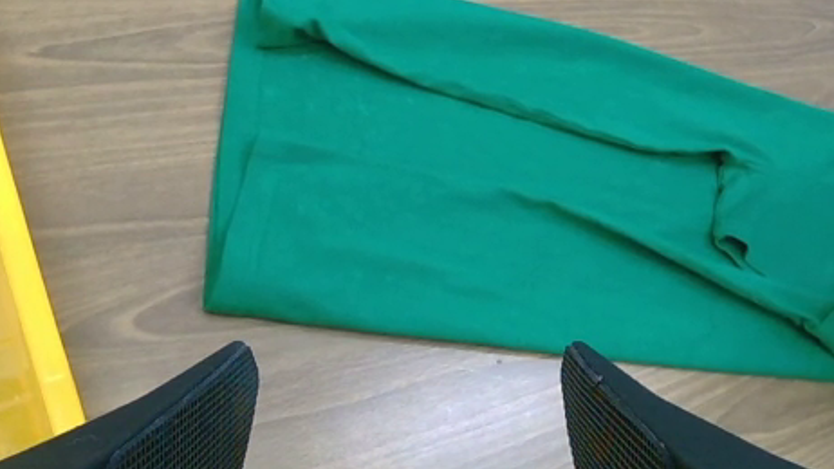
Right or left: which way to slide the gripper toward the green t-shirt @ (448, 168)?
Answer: right
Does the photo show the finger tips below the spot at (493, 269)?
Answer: yes
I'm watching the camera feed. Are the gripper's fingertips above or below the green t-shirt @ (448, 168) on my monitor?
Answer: below
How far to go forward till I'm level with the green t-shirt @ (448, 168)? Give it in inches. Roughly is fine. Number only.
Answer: 10
